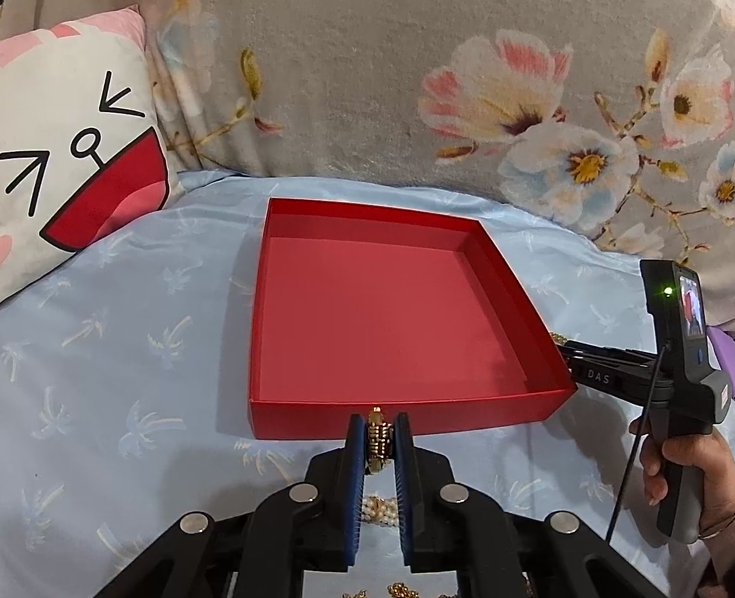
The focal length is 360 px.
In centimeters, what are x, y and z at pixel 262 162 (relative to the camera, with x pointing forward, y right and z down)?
(47.7, -15.1, -19.8)

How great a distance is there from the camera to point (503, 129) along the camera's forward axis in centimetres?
42.0

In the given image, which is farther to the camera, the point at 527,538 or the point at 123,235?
the point at 123,235

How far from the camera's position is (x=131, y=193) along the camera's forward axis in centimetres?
34.2

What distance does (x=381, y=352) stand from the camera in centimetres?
29.7

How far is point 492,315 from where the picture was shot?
0.362 metres

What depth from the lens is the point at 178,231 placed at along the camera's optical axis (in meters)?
0.358

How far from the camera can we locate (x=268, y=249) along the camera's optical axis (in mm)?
360

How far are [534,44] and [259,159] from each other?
0.400m

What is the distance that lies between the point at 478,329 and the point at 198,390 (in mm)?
259

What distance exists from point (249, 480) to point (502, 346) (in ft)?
0.841

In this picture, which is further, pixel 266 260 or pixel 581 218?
pixel 581 218

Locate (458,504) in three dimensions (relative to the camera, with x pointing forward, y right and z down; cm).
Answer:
(6.5, 1.9, 4.3)

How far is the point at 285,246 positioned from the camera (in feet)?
1.240

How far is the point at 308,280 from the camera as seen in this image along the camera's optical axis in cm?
34.6

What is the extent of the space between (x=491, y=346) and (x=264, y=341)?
0.682 ft

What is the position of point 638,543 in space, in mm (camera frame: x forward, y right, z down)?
(179, 226, 197)

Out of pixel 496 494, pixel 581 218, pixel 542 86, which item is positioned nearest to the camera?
pixel 496 494

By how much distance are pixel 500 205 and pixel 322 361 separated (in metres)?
0.368

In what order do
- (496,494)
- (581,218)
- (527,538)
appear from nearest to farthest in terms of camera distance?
(527,538)
(496,494)
(581,218)

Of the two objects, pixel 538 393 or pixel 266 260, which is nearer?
pixel 538 393

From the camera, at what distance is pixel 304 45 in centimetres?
35.2

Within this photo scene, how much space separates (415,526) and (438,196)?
472 mm
